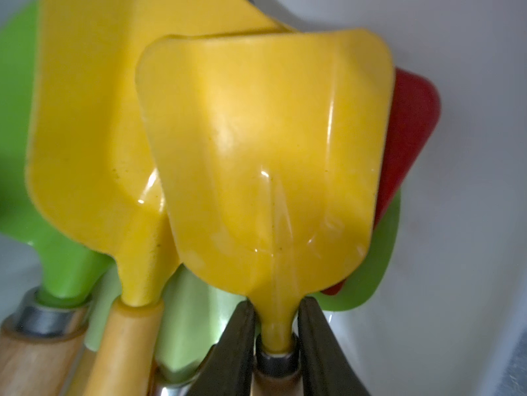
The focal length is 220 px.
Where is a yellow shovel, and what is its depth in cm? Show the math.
Position in the image: (267, 112)
Edges: (165, 198), (377, 188)
Span in the image = sqrt((377 - 165)**2 + (198 - 188)**2) = 212 px
Actual span ~ 7.3 cm
Depth = focal length * actual span / span in the image = 220 * 7.3 / 212 = 7.6 cm
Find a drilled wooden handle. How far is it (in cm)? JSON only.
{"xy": [120, 374], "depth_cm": 8.3}
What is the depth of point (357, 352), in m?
0.130
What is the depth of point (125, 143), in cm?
7.8
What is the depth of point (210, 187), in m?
0.077
